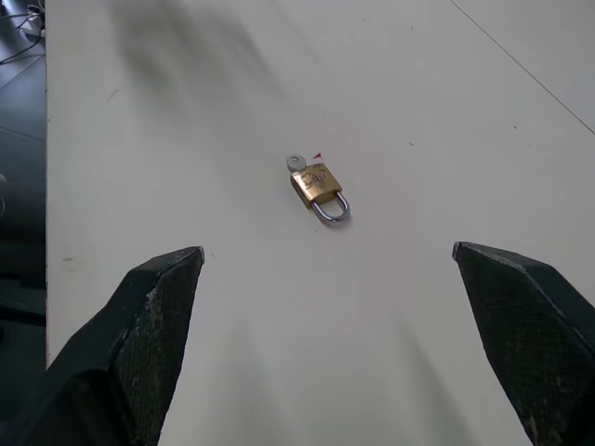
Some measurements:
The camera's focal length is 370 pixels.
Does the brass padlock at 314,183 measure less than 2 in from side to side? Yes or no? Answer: Yes
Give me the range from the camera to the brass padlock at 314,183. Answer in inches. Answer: Roughly 8.6 in.
